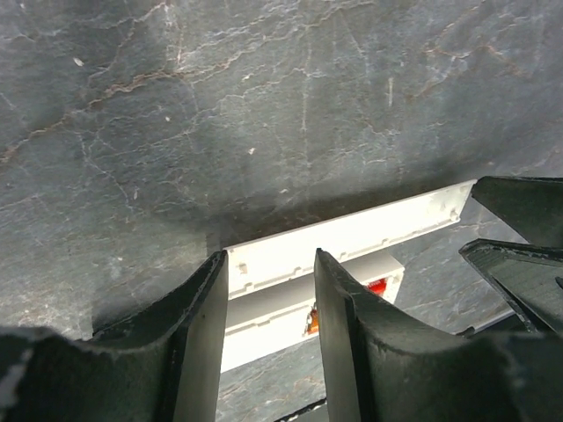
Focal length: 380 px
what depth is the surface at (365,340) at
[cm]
about 7.0 centimetres
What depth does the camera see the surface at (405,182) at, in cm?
about 19.7 centimetres
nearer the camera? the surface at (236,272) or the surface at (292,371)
the surface at (236,272)
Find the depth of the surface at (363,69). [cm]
about 14.8 centimetres
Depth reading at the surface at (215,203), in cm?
about 14.8 centimetres
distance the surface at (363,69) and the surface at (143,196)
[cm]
about 9.6 centimetres
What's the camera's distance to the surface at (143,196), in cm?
about 13.2 centimetres
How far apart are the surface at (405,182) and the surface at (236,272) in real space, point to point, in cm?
about 10.2 centimetres
